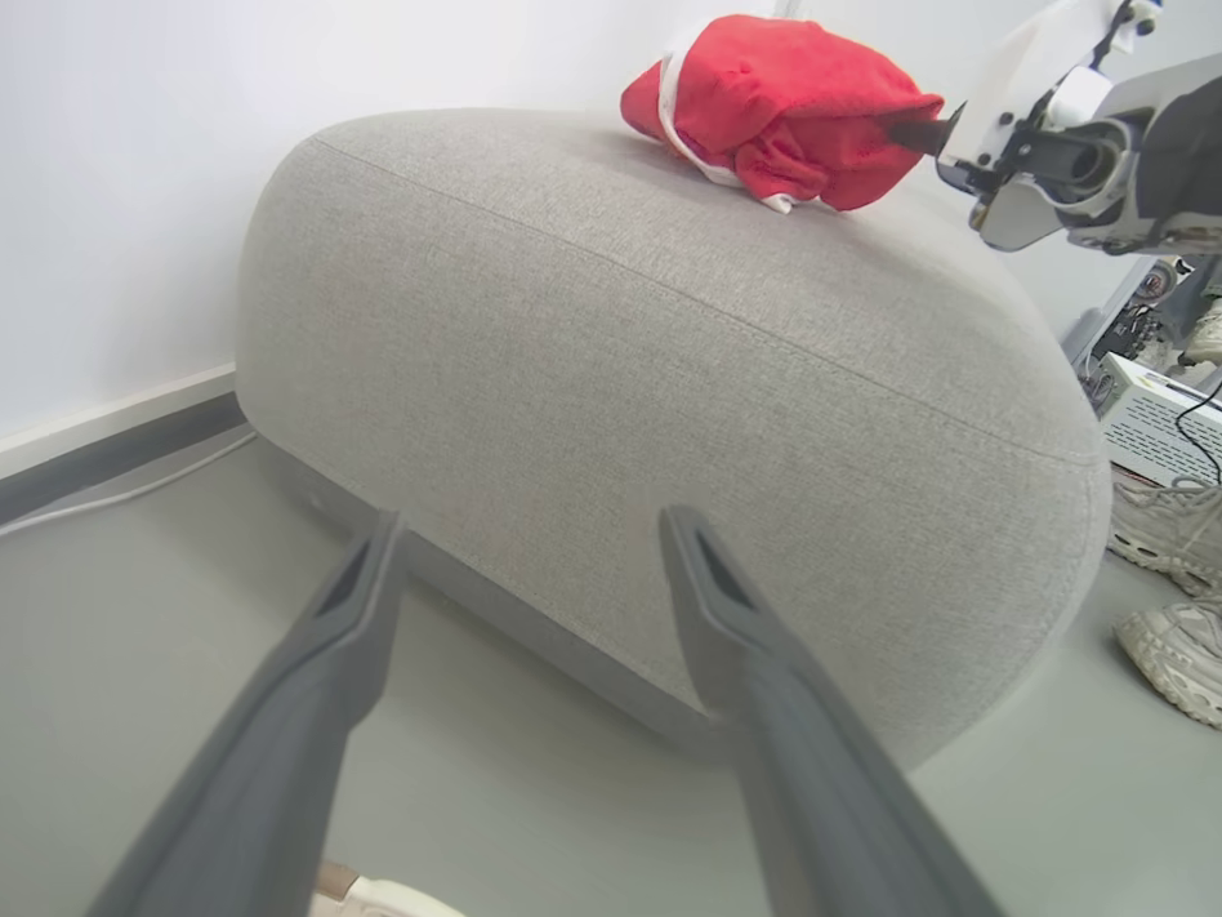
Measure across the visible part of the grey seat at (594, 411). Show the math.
Real size ~ 51.6 cm
Opposite edges: (237, 317), (1099, 545)
Apparent size = sqrt((1099 - 237)**2 + (545 - 317)**2) = 892 px
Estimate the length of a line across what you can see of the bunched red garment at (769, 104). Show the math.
Real size ~ 15.3 cm
Opposite edges: (669, 58), (909, 169)
Apparent size = sqrt((909 - 669)**2 + (169 - 58)**2) = 264 px
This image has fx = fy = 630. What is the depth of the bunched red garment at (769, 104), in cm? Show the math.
Depth = focal length * real size / apparent size = 630 * 15.3 / 264 = 36.5 cm
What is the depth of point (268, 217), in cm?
41.0
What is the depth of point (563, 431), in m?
0.348
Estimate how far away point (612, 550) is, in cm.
36.0
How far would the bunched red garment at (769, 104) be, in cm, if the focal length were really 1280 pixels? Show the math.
Depth = focal length * real size / apparent size = 1280 * 15.3 / 264 = 74.2 cm
